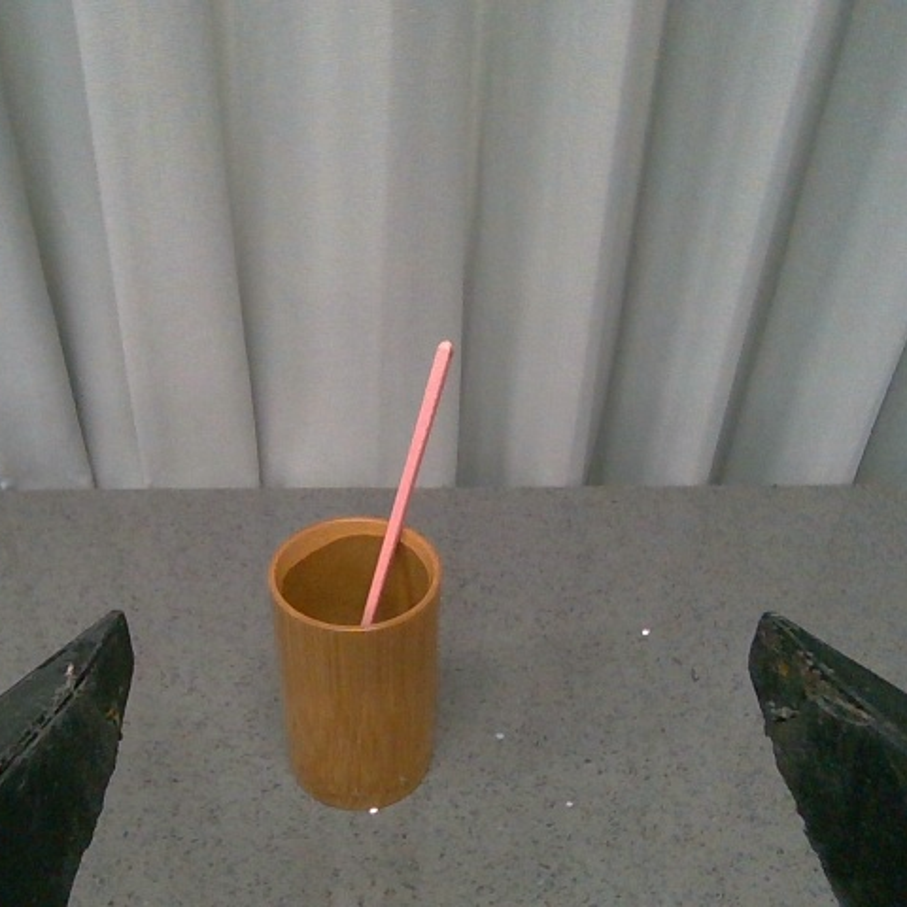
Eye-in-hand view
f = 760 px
<question>Could you estimate how far the chopstick is from the fingertips of the gripper?</question>
<answer>0.268 metres</answer>
<question>Could you estimate how far the holder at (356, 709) is from the fingertips of the gripper?</question>
<answer>0.259 metres</answer>
